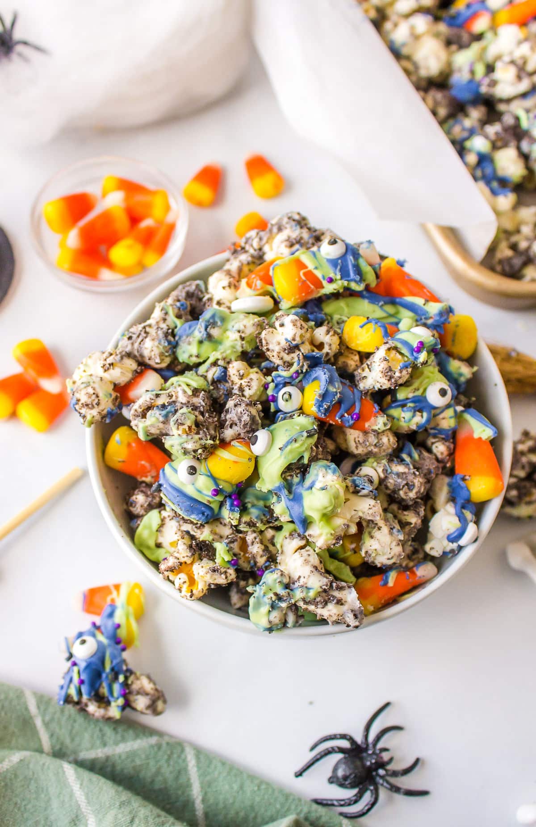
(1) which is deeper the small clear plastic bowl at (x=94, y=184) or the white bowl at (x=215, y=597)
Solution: the small clear plastic bowl
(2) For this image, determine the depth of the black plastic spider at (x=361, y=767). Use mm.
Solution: 464 mm
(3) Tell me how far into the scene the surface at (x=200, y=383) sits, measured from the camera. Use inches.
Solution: 15.7 in
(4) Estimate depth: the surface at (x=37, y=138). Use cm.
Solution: 52.2 cm
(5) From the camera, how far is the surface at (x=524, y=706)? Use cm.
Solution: 47.4 cm
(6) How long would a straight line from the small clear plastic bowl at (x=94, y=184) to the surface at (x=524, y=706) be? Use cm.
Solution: 31.3 cm
